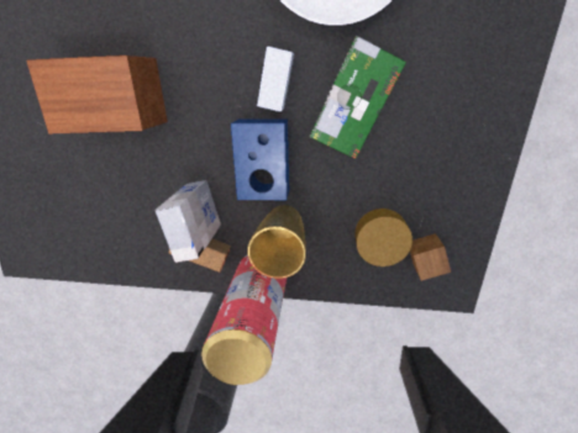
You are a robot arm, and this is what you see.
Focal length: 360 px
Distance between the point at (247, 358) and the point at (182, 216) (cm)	12.2
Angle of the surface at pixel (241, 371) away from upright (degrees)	90
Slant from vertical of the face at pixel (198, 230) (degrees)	0
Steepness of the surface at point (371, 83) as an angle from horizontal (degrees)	0
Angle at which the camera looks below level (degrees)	68
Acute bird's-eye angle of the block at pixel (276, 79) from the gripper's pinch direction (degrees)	77
